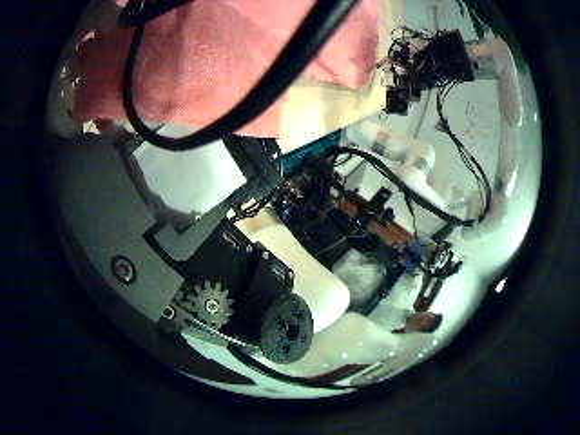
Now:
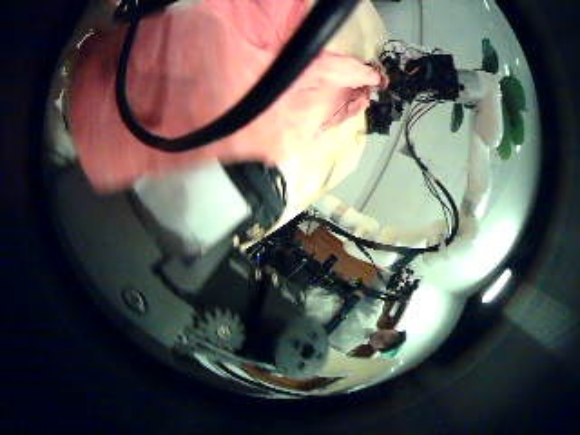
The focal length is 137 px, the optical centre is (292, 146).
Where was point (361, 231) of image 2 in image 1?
[414, 156]
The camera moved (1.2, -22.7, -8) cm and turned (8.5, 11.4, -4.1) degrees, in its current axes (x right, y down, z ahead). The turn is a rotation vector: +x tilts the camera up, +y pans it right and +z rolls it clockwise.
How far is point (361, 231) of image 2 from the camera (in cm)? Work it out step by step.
Match in image 1: (414, 156)
Lens distortion: too large to triangulate
Estimated depth ≈ 44.6 cm
